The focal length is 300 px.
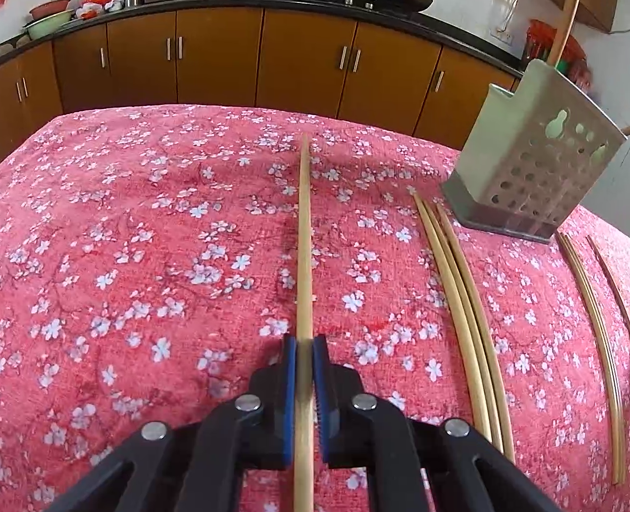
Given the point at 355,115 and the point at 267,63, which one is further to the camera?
the point at 355,115

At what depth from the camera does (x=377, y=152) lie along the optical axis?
0.27 m

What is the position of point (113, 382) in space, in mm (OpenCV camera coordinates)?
(-85, 53, 98)

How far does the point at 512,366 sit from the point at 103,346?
0.21 metres

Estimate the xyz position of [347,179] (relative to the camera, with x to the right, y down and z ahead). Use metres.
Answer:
(0.025, -0.058, 0.224)

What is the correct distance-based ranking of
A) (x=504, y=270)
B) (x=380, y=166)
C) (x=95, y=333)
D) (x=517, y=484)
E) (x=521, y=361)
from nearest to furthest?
(x=517, y=484) < (x=95, y=333) < (x=521, y=361) < (x=504, y=270) < (x=380, y=166)

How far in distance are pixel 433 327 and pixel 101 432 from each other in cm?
16.6

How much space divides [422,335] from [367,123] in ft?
4.47

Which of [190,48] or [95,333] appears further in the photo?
[190,48]

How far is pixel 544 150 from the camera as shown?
0.16m

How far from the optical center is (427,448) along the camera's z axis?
0.07m

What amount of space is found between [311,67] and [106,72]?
1.01 metres

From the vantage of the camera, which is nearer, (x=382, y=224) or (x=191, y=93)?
(x=382, y=224)

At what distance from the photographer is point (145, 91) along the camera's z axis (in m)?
1.13

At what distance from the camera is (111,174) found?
0.18 metres

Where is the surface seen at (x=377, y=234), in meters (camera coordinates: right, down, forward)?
(0.040, -0.014, 0.190)

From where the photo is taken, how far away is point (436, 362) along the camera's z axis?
13.6cm

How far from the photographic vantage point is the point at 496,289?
0.580 ft

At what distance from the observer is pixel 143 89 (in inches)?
44.23

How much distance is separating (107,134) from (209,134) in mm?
109

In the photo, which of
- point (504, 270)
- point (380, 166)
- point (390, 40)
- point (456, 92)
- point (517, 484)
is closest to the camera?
point (517, 484)

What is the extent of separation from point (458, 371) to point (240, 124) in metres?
0.26

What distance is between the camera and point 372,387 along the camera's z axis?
4.80 inches
